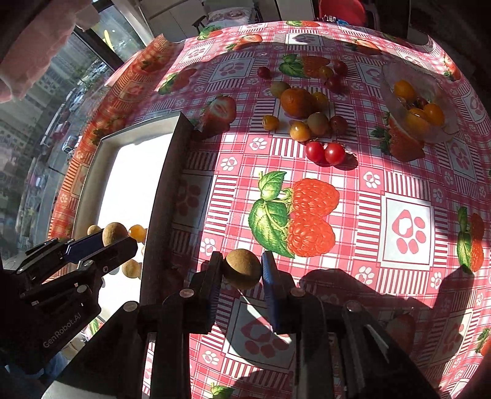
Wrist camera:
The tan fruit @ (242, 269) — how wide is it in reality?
25 mm.
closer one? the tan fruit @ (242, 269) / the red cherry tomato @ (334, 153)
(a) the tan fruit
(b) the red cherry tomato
a
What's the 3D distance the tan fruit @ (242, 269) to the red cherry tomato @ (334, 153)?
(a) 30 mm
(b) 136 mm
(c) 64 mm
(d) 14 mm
b
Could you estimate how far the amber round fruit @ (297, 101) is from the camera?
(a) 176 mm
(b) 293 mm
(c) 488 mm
a
